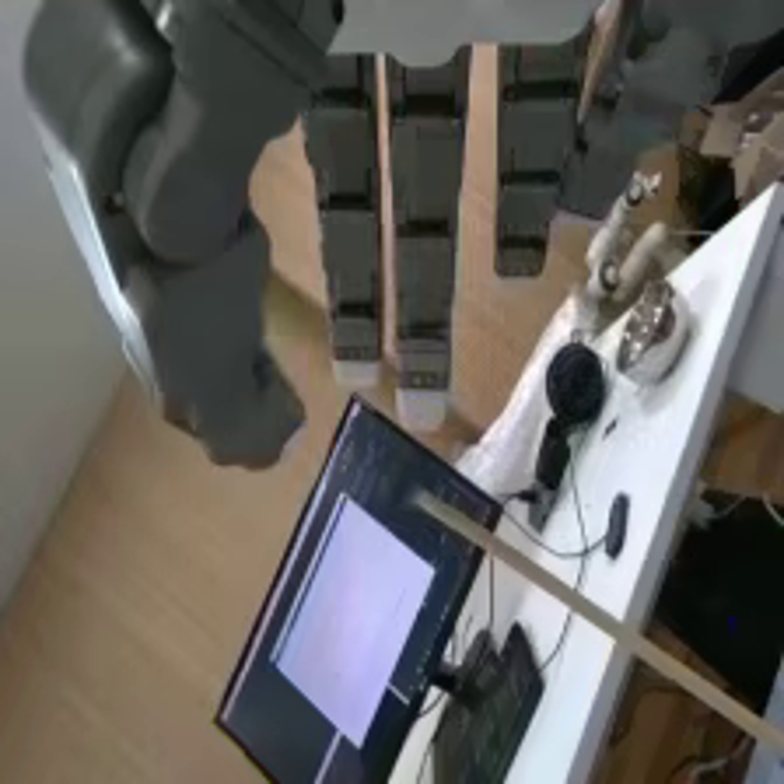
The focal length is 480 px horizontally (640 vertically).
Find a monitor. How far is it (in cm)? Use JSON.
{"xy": [355, 624], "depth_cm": 86.6}
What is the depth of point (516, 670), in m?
0.667
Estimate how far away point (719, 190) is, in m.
2.462
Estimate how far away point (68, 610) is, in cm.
250.0
